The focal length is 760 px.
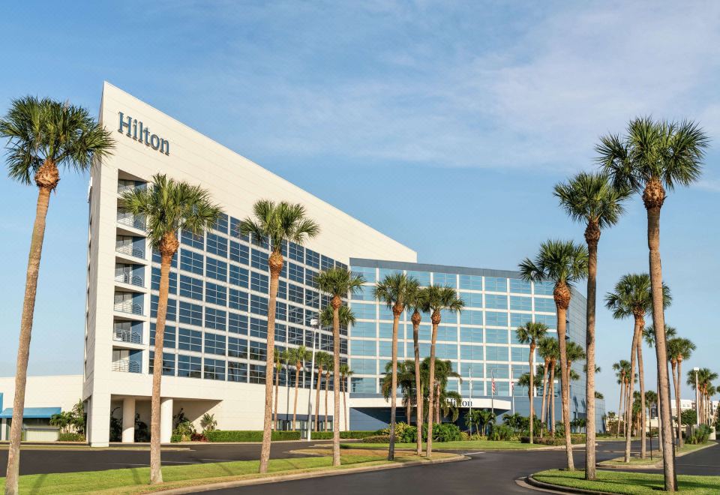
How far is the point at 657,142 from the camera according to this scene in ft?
91.2

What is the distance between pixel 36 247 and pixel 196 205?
333 inches

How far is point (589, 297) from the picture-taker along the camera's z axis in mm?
34000

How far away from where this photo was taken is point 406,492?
25.3 m

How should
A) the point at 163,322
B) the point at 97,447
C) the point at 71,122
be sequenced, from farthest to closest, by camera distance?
the point at 97,447, the point at 163,322, the point at 71,122

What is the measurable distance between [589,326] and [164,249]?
18.9m

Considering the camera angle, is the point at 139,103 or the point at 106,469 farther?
the point at 139,103

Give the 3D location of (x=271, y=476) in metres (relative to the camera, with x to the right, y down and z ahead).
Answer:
(-3.68, 9.50, 31.44)

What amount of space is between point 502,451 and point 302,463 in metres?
30.2

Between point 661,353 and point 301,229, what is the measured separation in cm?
1653

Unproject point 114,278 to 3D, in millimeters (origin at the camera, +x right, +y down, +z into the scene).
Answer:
(-23781, 3014, 73438)

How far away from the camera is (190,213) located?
3158 centimetres

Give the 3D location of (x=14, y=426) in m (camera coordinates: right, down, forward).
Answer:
(-10.57, 5.47, 23.20)

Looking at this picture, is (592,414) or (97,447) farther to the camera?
(97,447)

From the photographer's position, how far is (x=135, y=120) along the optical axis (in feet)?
256

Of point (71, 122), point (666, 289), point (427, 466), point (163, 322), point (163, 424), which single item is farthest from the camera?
point (163, 424)

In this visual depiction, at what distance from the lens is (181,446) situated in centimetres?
6812

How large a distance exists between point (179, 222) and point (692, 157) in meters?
20.2

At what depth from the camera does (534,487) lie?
95.8ft

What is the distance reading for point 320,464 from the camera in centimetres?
3934

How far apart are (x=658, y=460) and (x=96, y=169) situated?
56278mm

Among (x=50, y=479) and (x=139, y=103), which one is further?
(x=139, y=103)

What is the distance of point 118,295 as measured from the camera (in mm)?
75875
